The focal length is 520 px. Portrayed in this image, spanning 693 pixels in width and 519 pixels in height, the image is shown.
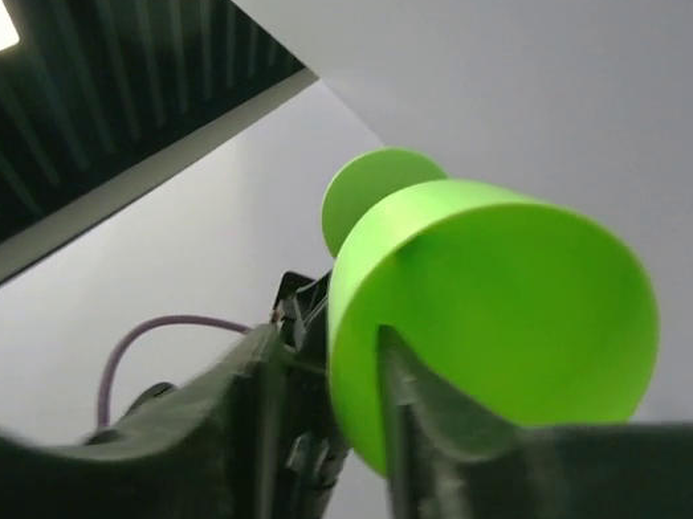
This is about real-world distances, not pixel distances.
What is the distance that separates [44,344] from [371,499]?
0.546 m

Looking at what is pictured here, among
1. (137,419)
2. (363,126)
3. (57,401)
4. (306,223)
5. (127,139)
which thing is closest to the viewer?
(137,419)

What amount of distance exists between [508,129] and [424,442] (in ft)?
2.454

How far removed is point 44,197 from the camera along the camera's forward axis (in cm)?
237.0

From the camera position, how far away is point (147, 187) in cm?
261.5

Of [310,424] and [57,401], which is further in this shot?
[57,401]

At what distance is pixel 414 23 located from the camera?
74.5cm

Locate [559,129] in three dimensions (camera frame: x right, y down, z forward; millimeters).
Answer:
(283, -173, 690)

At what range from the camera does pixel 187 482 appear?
7.0 cm

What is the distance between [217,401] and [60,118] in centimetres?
242.0

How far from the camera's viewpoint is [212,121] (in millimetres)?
2817

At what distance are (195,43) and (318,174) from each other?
1741mm

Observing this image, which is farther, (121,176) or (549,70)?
(121,176)

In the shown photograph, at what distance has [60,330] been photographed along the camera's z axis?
0.785 meters

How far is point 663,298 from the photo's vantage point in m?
0.748

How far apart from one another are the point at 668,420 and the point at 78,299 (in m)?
1.015

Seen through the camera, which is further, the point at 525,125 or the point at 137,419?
the point at 525,125

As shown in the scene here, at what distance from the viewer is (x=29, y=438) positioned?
0.723 meters

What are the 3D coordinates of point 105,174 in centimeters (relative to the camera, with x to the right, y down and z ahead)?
(-117.9, -41.7, 253.6)

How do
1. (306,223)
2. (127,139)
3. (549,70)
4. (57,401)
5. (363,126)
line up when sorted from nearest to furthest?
(549,70), (57,401), (306,223), (363,126), (127,139)

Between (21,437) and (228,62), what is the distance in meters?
2.251

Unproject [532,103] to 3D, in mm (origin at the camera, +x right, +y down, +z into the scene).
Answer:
(248, -208, 695)

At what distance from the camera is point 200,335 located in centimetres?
81.8
